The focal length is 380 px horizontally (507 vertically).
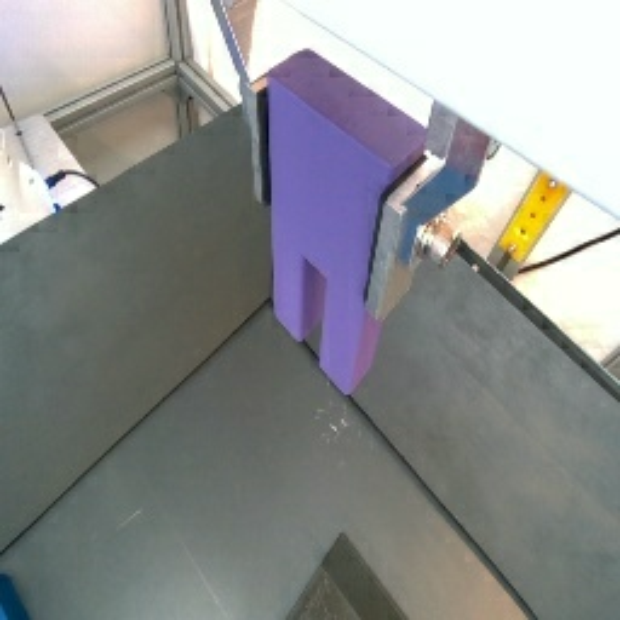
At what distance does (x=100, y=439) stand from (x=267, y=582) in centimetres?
23.5

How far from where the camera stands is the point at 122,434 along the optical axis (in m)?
0.468

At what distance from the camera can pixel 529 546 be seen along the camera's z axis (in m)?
0.437

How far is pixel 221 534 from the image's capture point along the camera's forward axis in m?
0.441

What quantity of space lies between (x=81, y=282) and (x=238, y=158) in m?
0.237

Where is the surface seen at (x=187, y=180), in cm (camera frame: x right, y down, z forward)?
(-14.9, -12.9, 49.1)

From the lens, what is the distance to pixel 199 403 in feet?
1.666

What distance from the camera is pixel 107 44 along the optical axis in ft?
2.552

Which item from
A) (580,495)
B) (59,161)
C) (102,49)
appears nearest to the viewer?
(580,495)

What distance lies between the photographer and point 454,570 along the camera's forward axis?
0.453 m

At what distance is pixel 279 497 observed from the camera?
46.7 cm

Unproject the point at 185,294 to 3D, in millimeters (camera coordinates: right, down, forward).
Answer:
(-155, -18, 502)

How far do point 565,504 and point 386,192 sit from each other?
17.74 inches

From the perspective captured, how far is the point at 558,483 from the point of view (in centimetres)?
42.4

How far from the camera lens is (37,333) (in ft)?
1.325

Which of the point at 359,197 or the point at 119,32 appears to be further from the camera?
the point at 119,32

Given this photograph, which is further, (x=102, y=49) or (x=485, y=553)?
(x=102, y=49)

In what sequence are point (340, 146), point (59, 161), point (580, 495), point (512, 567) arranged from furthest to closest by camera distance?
point (59, 161), point (512, 567), point (580, 495), point (340, 146)

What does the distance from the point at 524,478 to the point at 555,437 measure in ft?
0.164

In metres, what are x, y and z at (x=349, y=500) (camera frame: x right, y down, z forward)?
(0.059, 0.177, 0.475)

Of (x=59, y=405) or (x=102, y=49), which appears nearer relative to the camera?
(x=59, y=405)

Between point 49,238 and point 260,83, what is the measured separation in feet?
1.224

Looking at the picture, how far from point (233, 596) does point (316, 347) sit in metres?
0.259
